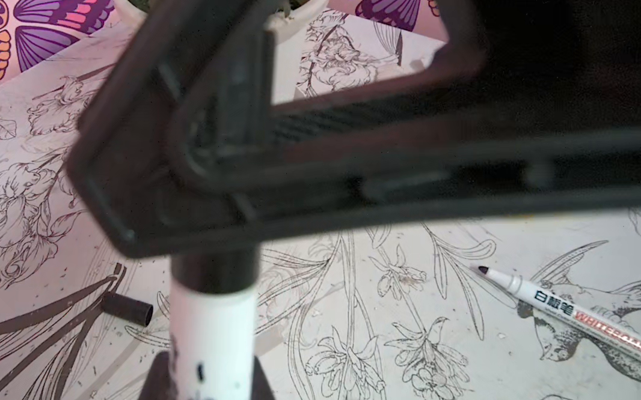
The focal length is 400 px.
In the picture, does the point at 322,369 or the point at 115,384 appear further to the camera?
the point at 322,369

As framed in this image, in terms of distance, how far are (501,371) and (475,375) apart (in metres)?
0.02

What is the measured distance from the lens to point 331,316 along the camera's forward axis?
0.30 meters

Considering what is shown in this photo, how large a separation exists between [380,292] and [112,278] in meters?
0.19

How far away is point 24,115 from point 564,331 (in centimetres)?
48.1

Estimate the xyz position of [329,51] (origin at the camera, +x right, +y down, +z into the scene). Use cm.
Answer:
(0.8, -17.4, 51.2)

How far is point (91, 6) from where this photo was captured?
0.46 metres

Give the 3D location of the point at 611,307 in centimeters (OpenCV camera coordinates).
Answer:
(18.6, 6.3, 35.2)

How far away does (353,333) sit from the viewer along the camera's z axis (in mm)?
296

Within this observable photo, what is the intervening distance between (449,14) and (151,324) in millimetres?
260

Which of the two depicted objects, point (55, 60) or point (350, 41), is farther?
point (350, 41)

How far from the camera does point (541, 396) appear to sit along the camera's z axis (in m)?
0.30

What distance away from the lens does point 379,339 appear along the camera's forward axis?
298 mm

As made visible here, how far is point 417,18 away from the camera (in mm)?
597

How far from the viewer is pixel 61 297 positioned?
0.26m

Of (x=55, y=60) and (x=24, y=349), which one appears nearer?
(x=24, y=349)

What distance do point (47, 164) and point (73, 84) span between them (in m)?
0.12

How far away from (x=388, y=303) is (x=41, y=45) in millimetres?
461

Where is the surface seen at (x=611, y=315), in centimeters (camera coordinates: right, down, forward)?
(18.2, 6.7, 34.7)

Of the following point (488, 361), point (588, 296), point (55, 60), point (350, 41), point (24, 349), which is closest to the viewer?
point (24, 349)

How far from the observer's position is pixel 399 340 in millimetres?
301

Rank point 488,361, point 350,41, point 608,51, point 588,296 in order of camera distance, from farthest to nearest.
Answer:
point 350,41 > point 588,296 > point 488,361 > point 608,51

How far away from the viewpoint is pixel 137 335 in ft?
0.85
